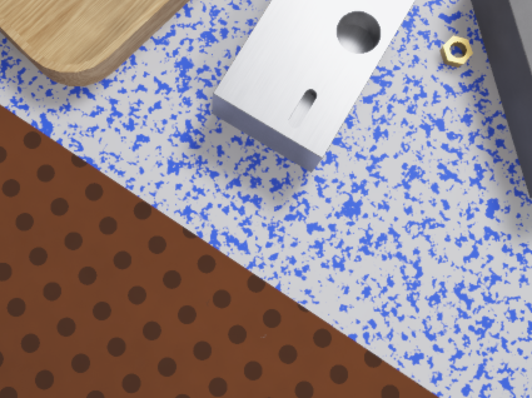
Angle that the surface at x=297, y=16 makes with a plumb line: 90 degrees
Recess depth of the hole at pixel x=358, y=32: 1 in
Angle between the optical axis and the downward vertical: 9 degrees
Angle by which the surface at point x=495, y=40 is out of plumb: 0 degrees
